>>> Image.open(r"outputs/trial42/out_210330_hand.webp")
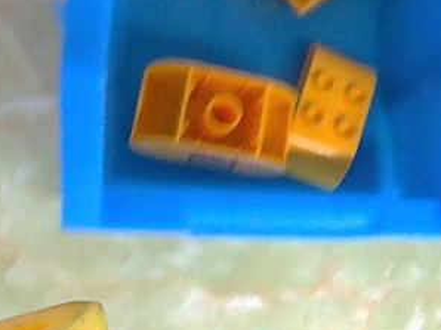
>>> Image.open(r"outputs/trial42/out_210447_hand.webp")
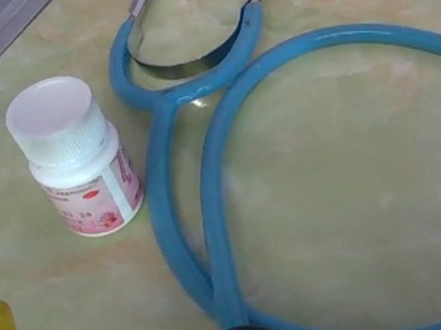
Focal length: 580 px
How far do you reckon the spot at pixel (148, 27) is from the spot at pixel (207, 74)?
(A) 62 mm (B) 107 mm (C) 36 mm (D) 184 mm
(A) 62 mm
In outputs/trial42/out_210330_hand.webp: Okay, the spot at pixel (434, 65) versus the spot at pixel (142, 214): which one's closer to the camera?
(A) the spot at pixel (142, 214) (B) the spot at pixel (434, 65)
(A) the spot at pixel (142, 214)
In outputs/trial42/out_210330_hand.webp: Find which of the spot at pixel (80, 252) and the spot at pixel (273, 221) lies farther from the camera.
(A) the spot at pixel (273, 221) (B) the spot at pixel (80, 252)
(B) the spot at pixel (80, 252)
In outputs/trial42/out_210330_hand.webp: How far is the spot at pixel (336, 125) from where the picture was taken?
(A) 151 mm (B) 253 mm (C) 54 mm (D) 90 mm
(B) 253 mm
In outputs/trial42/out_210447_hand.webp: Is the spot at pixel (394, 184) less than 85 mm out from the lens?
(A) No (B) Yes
(A) No
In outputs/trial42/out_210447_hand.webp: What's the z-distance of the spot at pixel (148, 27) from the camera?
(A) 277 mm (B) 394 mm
(A) 277 mm
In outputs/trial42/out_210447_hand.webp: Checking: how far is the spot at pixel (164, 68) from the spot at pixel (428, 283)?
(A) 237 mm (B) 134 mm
(B) 134 mm
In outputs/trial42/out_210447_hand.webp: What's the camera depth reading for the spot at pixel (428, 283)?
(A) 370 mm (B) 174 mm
(B) 174 mm
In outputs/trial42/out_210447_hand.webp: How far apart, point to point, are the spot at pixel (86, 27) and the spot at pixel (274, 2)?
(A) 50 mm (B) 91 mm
(B) 91 mm
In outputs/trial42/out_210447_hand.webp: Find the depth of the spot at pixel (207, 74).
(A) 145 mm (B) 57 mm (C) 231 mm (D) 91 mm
(C) 231 mm
